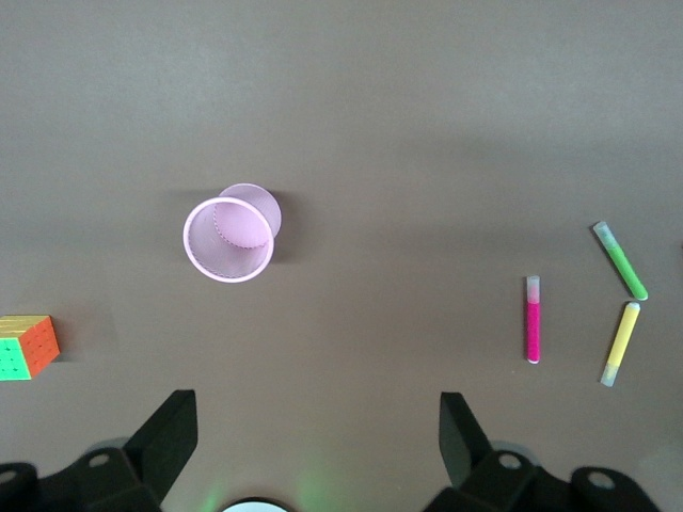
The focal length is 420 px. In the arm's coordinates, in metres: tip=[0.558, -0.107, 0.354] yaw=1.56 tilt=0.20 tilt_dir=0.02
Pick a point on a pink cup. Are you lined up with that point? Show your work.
Pink cup: pixel (231, 237)
Spot straight below the gripper: (333, 226)
Error right in the picture ≈ -0.127 m
Error up in the picture ≈ -0.009 m
Picture right, in the arm's axes = (cos(yaw), sin(yaw)) = (cos(1.56), sin(1.56)) = (0.011, 1.000)
Picture up, in the arm's axes = (-sin(yaw), cos(yaw)) = (-1.000, 0.011)
Move = error right × picture right + error up × picture up = -0.127 × (0.011, 1.000) + (-0.009) × (-1.000, 0.011) = (0.008, -0.127) m
Goal = tip + move = (0.558, -0.107) + (0.008, -0.127) = (0.566, -0.234) m
Length of the move = √(0.008² + (-0.127)²) = 0.127 m
Lined up (within 0.02 m)? 0.127 ≥ 0.02, so no
